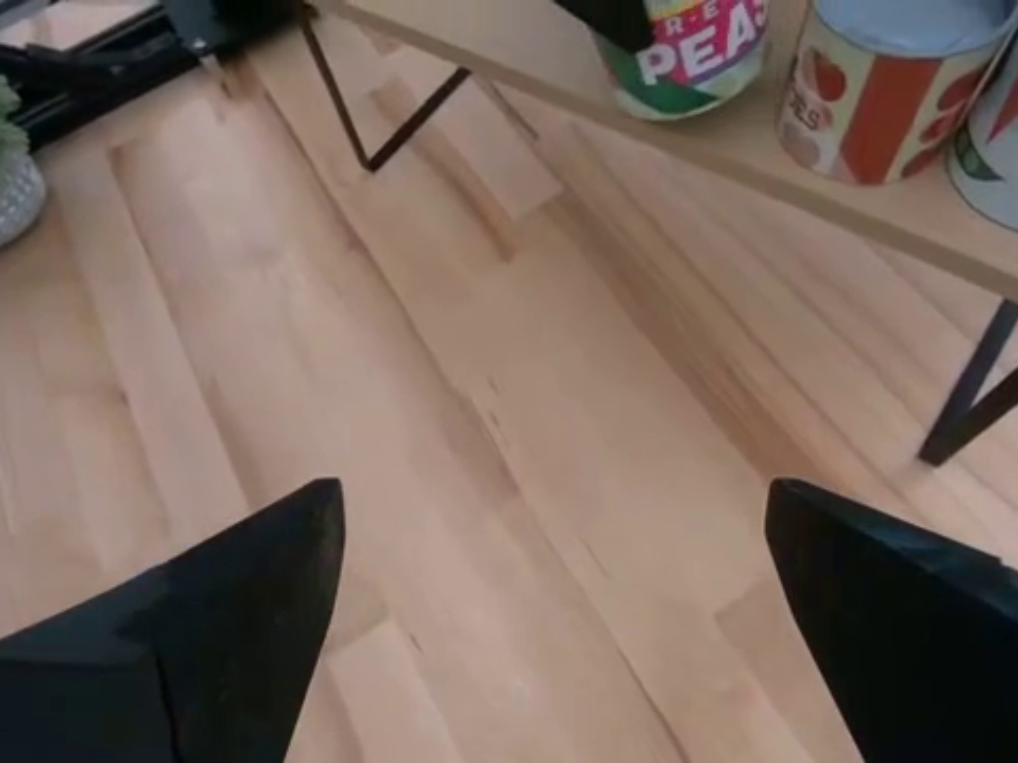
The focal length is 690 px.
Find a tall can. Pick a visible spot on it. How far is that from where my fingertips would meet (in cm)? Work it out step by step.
Where the fingertips would meet: at (569, 501), depth ≈ 10.9 cm
Tall can: at (692, 71), depth ≈ 24.8 cm
Ahead = object depth − fingertip depth = 24.8 − 10.9 = 13.9 cm
Right of the fingertips ≈ 5.8 cm
Down from the fingertips ≈ -13.2 cm
Straight-line distance = √(ahead² + right² + down²) = √(13.9² + 5.8² + (-13.2)²) = 20.0 cm
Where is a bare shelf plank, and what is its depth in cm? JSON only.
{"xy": [518, 41], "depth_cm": 32.1}
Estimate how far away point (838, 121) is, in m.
0.242
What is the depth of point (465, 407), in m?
0.409
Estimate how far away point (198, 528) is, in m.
0.401
